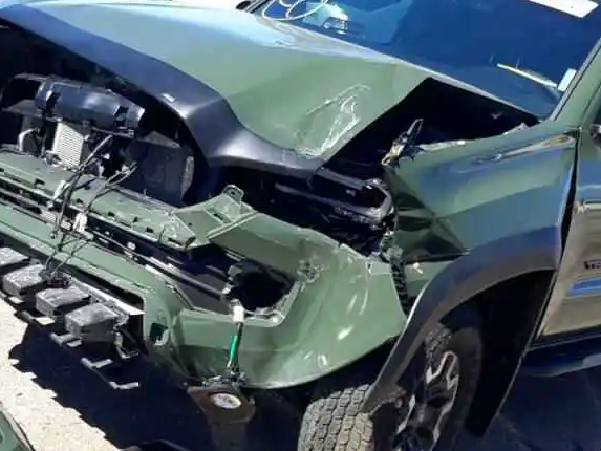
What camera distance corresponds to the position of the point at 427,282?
3312 mm

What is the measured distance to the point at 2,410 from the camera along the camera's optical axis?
3.76 meters

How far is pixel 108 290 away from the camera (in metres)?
3.45

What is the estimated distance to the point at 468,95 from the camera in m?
3.86

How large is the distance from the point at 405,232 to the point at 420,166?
0.65 ft

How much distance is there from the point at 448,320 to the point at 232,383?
2.58ft

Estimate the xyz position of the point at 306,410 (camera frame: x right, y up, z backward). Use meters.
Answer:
(0.02, -0.58, -3.47)

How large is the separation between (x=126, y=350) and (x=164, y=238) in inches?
14.1

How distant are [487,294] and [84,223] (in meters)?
1.40

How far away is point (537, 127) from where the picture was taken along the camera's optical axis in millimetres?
3904

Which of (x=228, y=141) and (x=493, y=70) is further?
(x=493, y=70)

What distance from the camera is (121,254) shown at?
3516mm

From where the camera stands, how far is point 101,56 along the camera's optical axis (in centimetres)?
368

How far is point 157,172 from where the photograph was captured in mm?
3733

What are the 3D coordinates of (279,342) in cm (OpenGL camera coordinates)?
(-6, -34, -325)

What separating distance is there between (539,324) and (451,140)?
2.66 feet

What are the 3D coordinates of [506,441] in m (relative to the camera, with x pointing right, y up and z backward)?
(0.91, -0.95, -4.84)

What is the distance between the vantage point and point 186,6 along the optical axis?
457cm

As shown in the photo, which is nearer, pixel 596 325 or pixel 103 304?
pixel 103 304

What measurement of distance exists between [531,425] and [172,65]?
2.55 m
